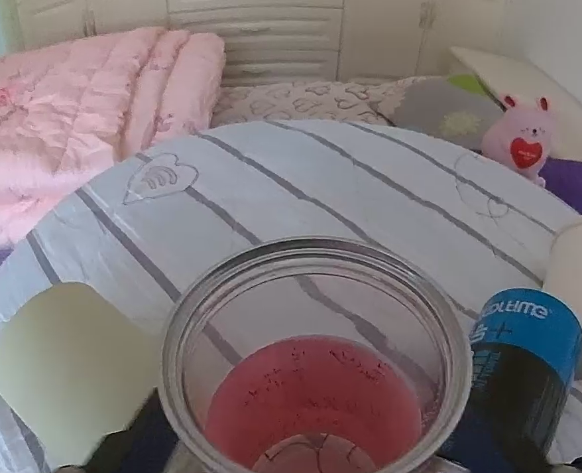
1. Could you estimate how far the pink quilt @ (x=44, y=138) is from the camera? A rough figure will do.
73 cm
2. If I'm looking through this camera, how far away is pixel (x=118, y=298)? A rough figure will do.
24 cm
3. Estimate the distance between the camera and the round table @ (x=256, y=177). A rough figure will do.
33 cm
4. Quick one: depth of pixel (x=287, y=117)? A rough figure will do.
127 cm
